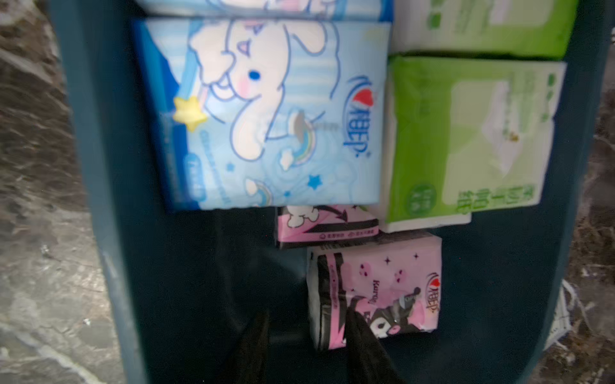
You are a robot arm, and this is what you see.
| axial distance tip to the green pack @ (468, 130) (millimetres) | 17 |
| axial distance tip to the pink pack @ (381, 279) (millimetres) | 21 |
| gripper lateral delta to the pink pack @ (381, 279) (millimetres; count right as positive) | 39 |
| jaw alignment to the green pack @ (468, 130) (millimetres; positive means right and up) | 58, 73 |
